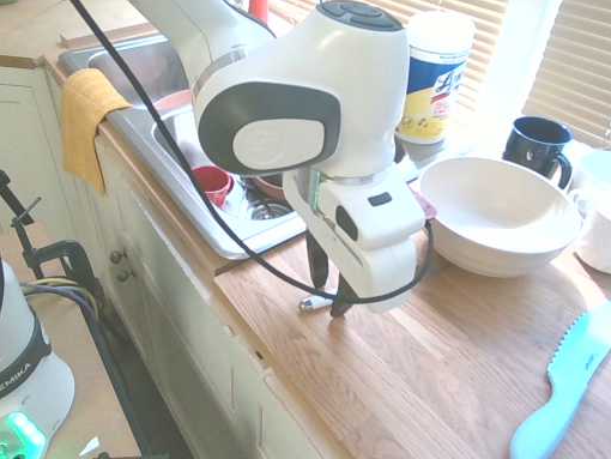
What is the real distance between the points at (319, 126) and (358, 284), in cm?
17.2
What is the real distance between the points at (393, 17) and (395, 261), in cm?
20.0
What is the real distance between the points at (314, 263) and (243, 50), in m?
0.284
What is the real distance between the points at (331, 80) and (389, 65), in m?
0.045
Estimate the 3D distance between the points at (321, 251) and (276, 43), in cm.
27.5
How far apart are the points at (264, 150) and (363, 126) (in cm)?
8.4
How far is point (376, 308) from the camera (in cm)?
42.5
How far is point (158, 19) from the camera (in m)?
0.413
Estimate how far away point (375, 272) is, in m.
0.403
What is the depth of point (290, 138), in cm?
35.7
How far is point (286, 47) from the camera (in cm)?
35.8
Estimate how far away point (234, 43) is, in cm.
39.9
